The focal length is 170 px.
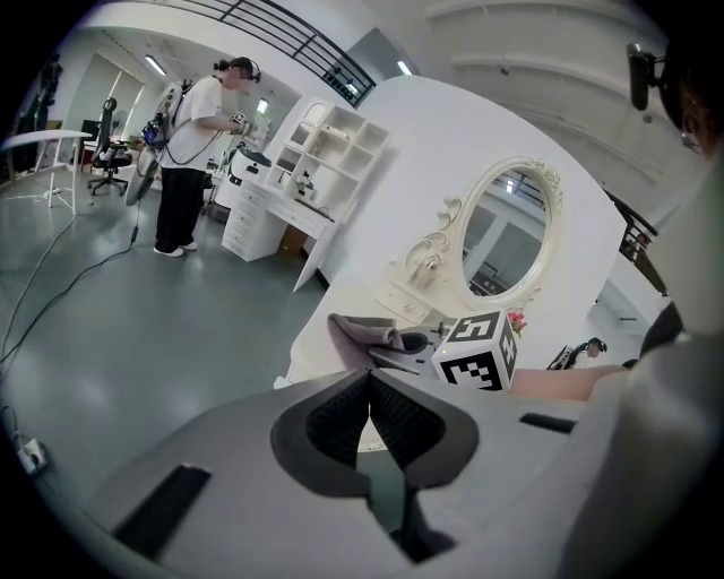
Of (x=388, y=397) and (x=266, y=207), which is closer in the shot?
(x=388, y=397)

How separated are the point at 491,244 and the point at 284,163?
3440 millimetres

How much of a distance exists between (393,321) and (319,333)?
122 millimetres

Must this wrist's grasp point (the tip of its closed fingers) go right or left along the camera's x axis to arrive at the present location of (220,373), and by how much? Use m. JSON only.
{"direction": "left", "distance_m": 0.844}

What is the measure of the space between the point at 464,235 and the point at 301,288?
5.559 ft

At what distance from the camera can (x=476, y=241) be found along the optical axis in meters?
2.782

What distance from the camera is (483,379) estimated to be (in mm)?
132

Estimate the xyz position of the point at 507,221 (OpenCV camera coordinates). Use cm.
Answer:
(256.9, -116.5, 242.7)

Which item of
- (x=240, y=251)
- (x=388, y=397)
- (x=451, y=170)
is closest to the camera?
(x=388, y=397)

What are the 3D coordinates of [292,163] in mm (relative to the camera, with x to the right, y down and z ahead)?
(-811, -1391, 1610)

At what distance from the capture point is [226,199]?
1.797m

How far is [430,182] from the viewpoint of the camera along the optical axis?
1.432 metres

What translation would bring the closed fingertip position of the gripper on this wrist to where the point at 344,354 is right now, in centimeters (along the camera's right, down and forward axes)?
(-3.8, 5.3, 14.3)

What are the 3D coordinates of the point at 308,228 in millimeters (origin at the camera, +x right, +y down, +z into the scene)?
(-502, -514, 1458)

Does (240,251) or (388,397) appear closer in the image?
(388,397)

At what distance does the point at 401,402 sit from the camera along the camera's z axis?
7.5cm

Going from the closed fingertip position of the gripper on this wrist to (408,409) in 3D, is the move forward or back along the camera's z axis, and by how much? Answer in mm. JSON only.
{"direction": "back", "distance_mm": 41}

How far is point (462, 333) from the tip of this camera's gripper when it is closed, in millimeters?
112

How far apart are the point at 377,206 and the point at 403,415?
192.1cm

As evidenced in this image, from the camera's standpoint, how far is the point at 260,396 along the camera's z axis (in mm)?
65

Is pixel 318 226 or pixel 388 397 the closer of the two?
pixel 388 397

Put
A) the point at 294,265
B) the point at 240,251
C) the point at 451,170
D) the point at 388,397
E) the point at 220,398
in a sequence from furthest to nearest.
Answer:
the point at 294,265 > the point at 240,251 > the point at 451,170 > the point at 220,398 > the point at 388,397

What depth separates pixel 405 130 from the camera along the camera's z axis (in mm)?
1623

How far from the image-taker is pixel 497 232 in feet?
8.394

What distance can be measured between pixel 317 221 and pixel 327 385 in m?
1.548

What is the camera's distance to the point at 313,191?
8.526 ft

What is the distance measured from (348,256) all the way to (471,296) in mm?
1483
